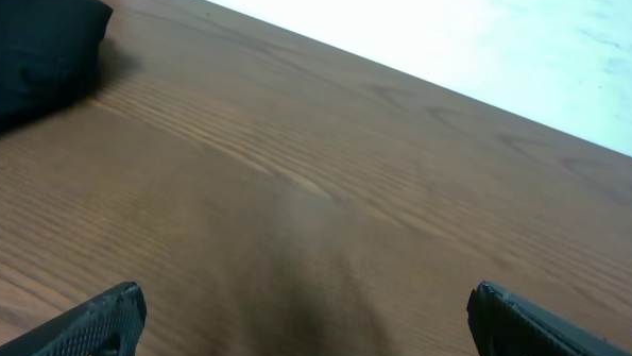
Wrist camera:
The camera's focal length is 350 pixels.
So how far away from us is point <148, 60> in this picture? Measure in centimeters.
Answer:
42.4cm
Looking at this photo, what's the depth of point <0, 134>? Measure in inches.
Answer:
11.2in
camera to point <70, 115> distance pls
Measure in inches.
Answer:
12.7in
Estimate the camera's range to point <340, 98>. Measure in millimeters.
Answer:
470mm
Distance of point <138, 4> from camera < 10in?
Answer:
no
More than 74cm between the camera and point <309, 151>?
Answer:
no
